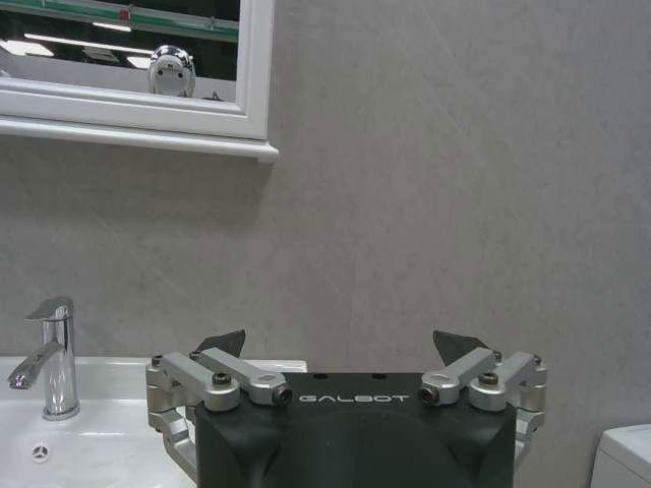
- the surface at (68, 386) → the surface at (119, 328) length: 11.2 cm
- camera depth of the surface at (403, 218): 67.1 cm
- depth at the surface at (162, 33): 57.1 cm
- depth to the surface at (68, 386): 58.3 cm
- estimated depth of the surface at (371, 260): 67.9 cm
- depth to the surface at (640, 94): 68.5 cm
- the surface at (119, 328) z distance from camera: 66.3 cm
